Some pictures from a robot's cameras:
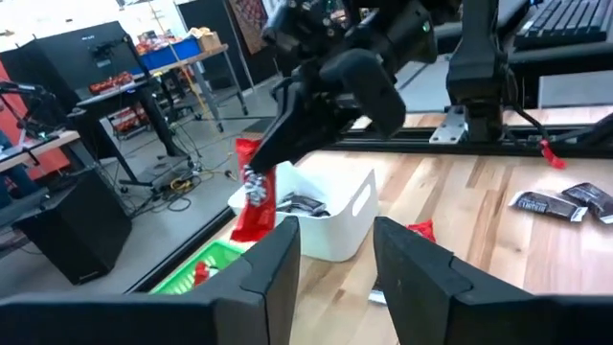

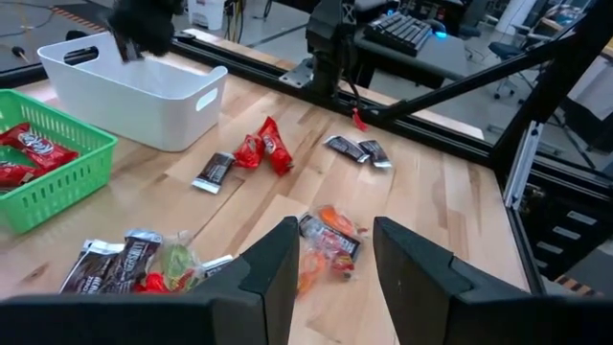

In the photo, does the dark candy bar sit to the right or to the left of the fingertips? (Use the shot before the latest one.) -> right
